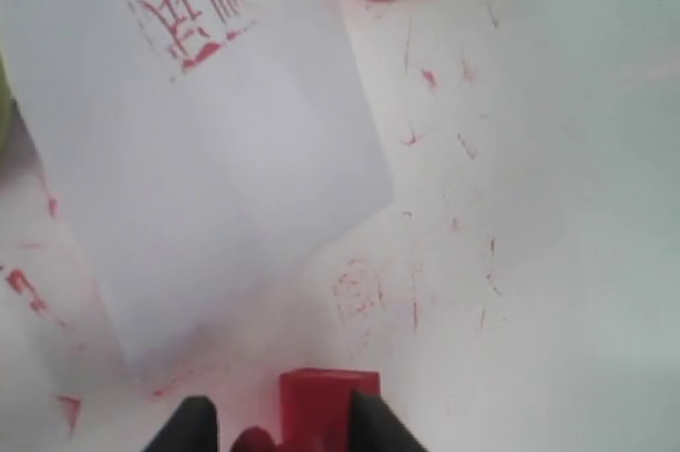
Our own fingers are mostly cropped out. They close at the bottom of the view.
fingertip-to-white paper at pixel <201, 190> distance - 6 cm
